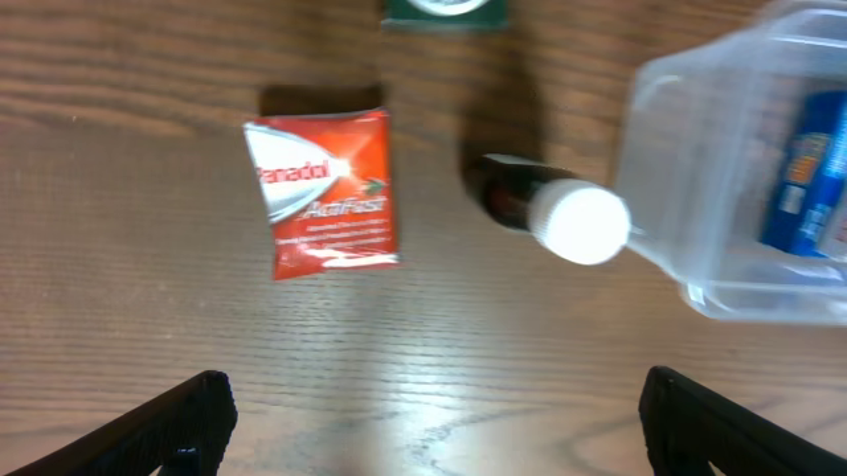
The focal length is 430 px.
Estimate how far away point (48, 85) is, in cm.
22.4
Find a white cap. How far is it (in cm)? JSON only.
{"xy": [580, 225], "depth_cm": 15.9}
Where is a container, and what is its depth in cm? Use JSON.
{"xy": [721, 93], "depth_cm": 17.8}
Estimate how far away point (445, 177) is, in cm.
26.2
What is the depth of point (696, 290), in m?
0.193
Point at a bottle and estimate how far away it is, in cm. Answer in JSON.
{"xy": [534, 197], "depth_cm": 17.1}
